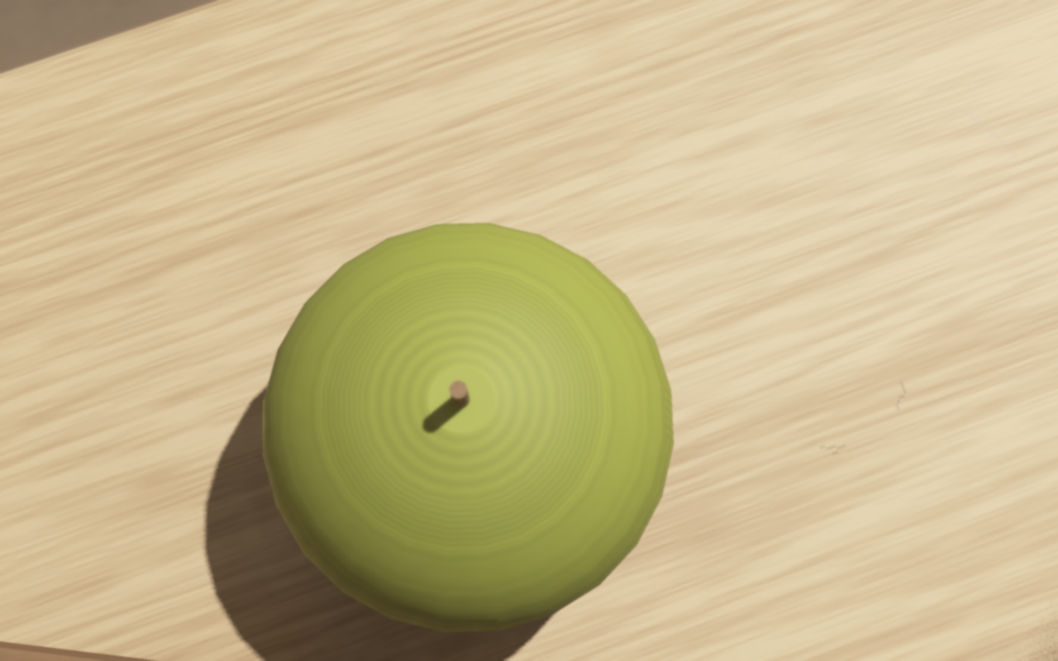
Query: Can you tell how far the spot at pixel [325, 586] is from the camera?
Result: about 26.2 centimeters
Query: Checking: how far is the spot at pixel [217, 452] from the spot at pixel [325, 586]?
Result: about 3.2 centimeters
Query: For this photo, is the spot at pixel [593, 478] or the spot at pixel [967, 47] closer to the camera?
Result: the spot at pixel [593, 478]
